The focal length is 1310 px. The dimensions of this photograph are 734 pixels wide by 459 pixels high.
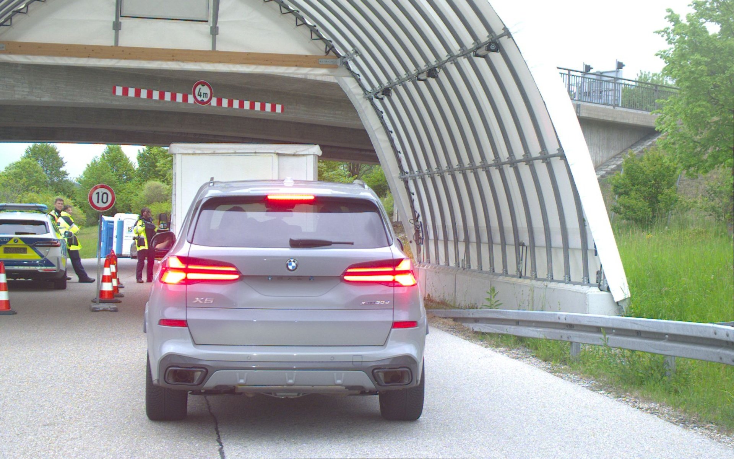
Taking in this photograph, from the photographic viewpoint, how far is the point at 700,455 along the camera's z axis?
8.53 meters

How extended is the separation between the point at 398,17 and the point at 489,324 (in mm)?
6652

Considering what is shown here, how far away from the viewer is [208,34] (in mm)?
25989

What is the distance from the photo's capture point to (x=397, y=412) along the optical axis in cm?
918

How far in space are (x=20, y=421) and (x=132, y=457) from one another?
1.68 m

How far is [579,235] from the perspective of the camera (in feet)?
60.4

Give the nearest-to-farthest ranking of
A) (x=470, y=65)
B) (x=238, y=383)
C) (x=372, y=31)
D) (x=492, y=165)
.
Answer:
(x=238, y=383)
(x=470, y=65)
(x=492, y=165)
(x=372, y=31)

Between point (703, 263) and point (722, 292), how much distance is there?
3414mm

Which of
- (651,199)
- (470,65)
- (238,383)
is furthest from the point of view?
(651,199)

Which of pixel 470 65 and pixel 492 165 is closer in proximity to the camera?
pixel 470 65

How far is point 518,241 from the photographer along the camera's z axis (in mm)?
21170

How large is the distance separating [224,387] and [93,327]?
893 centimetres

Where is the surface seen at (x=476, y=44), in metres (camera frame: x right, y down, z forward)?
(1.68, -2.68, 19.59)

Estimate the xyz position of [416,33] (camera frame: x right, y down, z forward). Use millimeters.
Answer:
(855, -3151, 21749)

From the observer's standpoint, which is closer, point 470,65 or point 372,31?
point 470,65

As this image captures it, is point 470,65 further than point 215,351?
Yes

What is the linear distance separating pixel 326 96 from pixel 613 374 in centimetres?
2998

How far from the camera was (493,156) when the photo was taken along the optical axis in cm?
2114

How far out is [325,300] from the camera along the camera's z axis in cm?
857

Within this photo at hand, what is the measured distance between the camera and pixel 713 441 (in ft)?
30.3

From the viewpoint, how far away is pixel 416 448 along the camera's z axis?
27.9ft

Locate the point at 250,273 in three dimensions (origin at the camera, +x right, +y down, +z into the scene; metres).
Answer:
(-0.74, 0.32, 8.54)

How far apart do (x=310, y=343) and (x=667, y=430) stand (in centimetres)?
283
